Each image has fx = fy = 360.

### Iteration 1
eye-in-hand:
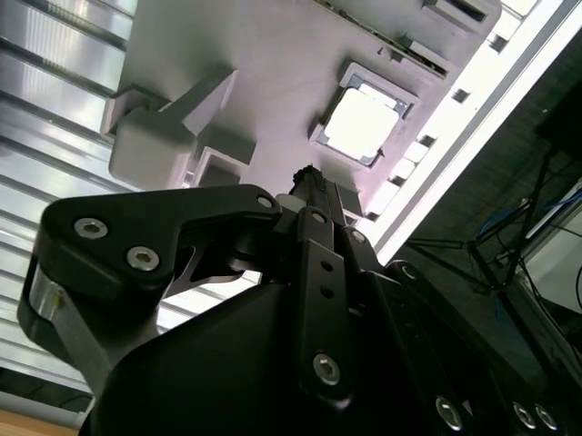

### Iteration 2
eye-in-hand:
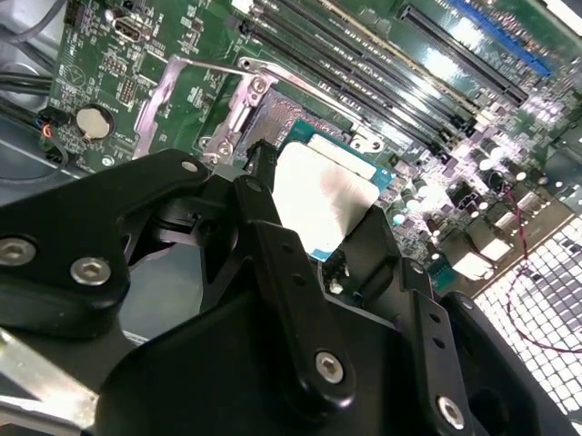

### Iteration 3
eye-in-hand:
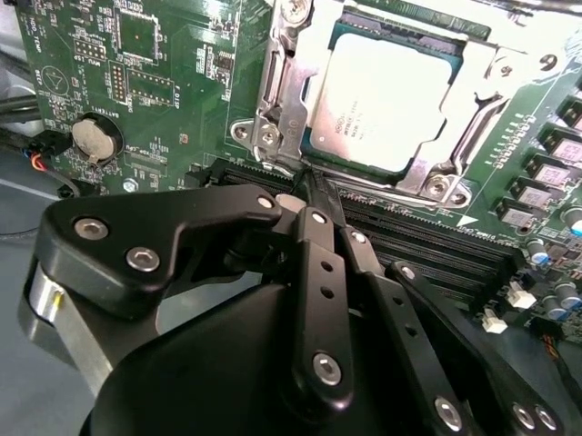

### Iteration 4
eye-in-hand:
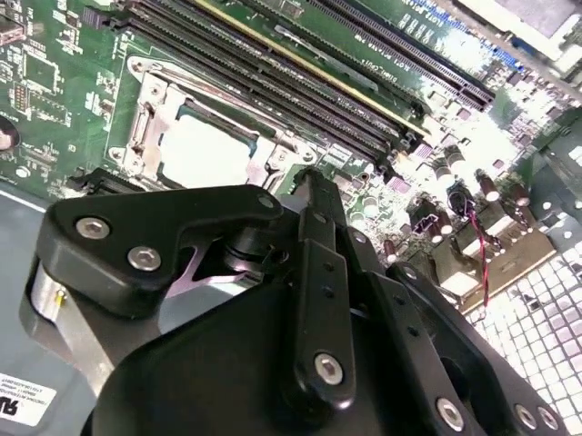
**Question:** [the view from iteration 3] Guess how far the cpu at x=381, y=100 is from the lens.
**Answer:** about 12.5 cm

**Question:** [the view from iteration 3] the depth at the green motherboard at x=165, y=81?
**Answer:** about 14.6 cm

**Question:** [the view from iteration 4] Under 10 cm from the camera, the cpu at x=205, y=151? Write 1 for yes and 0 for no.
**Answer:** 0

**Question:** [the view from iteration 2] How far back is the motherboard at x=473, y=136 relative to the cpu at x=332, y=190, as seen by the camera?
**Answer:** about 6.1 cm

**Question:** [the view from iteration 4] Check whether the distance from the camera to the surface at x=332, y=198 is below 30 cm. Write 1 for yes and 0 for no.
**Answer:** 1

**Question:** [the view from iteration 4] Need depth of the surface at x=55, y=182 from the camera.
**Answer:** about 22.7 cm

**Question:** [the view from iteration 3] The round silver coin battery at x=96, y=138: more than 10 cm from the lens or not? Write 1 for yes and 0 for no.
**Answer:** 1

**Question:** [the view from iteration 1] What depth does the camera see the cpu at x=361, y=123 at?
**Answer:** about 25.7 cm

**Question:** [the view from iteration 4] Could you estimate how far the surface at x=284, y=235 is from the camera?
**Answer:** about 11.6 cm

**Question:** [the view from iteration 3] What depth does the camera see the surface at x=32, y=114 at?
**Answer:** about 18.0 cm

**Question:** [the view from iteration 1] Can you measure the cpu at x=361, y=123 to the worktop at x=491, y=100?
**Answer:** about 10.2 cm

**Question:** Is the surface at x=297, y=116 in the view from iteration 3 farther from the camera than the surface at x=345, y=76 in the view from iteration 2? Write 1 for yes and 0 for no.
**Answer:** 0

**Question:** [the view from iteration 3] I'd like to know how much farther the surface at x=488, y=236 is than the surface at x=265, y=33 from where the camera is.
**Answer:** about 3.2 cm

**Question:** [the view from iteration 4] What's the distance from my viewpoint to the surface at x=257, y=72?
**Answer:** about 16.5 cm

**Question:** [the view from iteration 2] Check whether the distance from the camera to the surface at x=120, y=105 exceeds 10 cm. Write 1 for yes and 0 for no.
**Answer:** 1

